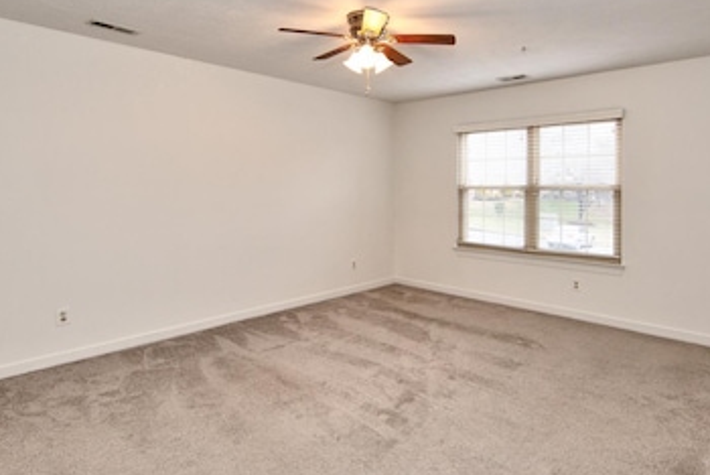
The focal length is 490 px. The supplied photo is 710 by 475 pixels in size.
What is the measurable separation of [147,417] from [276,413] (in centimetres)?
75

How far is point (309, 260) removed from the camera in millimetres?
5547

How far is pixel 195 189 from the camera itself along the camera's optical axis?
435cm

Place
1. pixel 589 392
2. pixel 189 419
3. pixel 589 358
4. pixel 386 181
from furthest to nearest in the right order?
pixel 386 181, pixel 589 358, pixel 589 392, pixel 189 419

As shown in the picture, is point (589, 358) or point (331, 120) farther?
point (331, 120)

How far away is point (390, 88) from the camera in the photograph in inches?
209

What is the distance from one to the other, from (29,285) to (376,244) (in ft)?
13.0

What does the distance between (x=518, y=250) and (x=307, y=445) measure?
11.9ft

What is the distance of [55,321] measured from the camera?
3591 millimetres

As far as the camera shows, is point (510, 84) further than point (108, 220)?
Yes

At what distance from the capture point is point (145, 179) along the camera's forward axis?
3983 millimetres

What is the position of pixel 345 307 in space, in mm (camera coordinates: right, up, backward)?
(-134, -714, -5445)

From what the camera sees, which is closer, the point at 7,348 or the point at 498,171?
the point at 7,348

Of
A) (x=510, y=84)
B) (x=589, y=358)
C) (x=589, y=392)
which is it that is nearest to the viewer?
(x=589, y=392)

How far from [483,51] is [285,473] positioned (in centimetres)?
328

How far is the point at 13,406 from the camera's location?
9.71 feet

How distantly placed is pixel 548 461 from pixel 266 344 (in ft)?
7.61

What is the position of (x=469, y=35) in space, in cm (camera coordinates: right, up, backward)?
(81, 147, -349)

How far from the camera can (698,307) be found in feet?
15.0

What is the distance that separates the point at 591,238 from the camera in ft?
16.9

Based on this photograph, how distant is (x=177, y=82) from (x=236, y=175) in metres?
1.04

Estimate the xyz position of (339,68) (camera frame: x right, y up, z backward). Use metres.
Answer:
(-0.16, 1.61, -4.48)

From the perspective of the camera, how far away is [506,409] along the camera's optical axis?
321cm
